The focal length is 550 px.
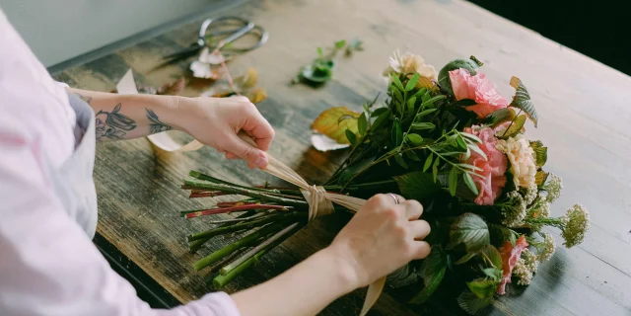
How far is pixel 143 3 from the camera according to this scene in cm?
173

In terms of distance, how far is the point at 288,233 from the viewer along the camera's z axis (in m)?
0.91

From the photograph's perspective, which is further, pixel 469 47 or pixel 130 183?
pixel 469 47

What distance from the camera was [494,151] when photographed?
803 mm

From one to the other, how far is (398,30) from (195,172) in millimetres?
738

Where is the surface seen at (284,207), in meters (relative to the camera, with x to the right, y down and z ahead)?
(-0.05, 0.08, 0.92)

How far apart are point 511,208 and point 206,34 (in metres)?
0.90

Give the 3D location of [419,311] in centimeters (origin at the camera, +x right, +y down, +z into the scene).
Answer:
(16, 23, 84)

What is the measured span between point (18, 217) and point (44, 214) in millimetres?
24

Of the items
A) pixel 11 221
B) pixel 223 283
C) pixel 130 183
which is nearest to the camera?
pixel 11 221

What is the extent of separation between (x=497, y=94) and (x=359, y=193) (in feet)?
0.90

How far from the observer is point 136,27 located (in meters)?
1.75

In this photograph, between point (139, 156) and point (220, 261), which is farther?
point (139, 156)

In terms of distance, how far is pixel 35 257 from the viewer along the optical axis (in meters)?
0.53

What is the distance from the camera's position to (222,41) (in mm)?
1355

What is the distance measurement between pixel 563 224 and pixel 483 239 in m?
0.21

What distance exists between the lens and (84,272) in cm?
56

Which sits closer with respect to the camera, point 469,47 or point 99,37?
point 469,47

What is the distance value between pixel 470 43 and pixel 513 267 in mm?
752

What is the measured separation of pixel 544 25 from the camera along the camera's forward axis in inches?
92.5

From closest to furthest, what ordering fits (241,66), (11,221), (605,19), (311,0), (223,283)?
(11,221), (223,283), (241,66), (311,0), (605,19)

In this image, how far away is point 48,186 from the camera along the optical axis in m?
0.57

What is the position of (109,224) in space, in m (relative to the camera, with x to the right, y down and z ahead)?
(-0.35, 0.11, 0.93)
